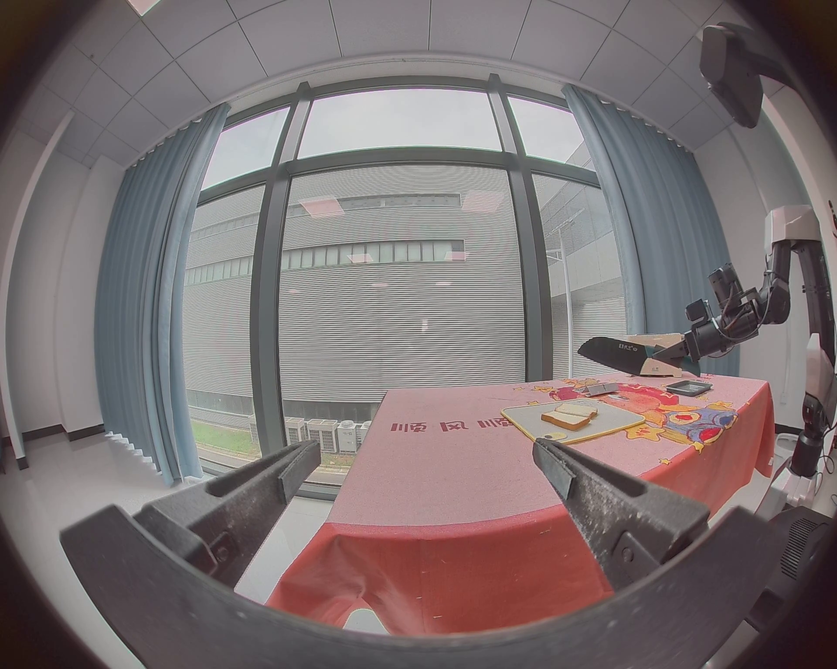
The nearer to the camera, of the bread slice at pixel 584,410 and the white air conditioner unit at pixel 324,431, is the bread slice.
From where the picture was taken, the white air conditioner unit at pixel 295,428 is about 1170 mm away.
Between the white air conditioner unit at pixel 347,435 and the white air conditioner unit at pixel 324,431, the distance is 134 mm.
